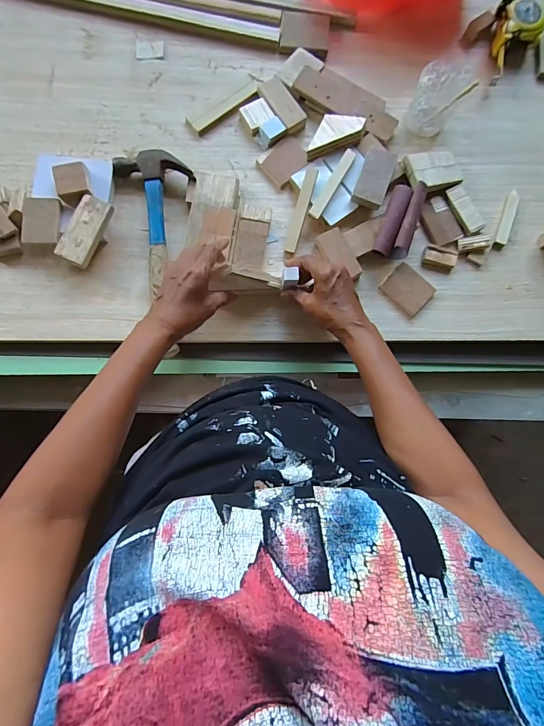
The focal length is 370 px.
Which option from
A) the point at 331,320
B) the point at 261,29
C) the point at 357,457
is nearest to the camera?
the point at 357,457

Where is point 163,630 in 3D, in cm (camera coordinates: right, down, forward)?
(-4.5, 11.1, 15.4)

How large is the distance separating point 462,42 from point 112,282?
0.64m

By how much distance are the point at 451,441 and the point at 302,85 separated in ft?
1.71

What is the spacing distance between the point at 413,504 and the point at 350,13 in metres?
0.70

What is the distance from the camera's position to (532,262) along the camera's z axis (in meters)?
0.53

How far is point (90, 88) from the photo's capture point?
539mm

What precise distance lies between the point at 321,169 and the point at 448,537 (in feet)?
1.60

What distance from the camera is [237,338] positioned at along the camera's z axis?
0.52 m

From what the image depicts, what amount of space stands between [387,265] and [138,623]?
1.612ft

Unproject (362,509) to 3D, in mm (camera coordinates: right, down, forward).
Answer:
(48, 78, 198)

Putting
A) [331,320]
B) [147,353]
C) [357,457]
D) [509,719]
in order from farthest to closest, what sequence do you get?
[331,320] > [147,353] > [357,457] > [509,719]

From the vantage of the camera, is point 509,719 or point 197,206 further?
point 197,206

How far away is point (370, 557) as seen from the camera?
0.18 m

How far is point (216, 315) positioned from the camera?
0.50m

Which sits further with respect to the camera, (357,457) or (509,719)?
(357,457)

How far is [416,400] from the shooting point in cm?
38.4

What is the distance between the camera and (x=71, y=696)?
13.8 cm

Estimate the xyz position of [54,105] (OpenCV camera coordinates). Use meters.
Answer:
(-0.317, -0.374, 0.539)

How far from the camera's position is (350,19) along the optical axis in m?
0.56

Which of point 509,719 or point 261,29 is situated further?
point 261,29

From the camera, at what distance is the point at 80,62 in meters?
0.54

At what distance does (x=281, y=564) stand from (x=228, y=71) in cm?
65.5
